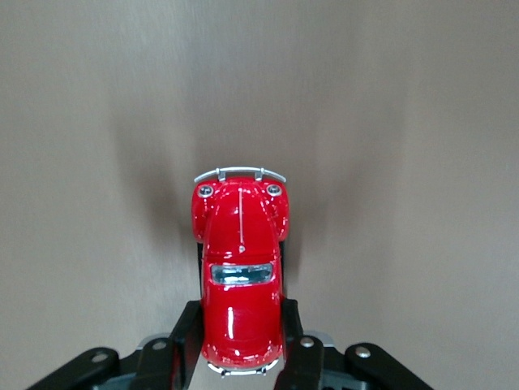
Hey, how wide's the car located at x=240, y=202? around 0.037 m
